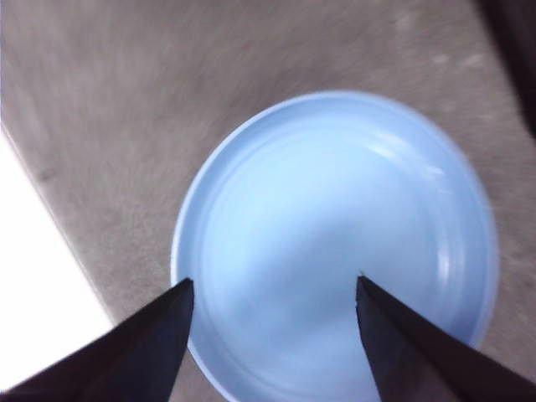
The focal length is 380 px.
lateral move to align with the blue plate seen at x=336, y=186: 3.8 centimeters right
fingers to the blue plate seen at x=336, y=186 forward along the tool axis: 12.1 centimeters
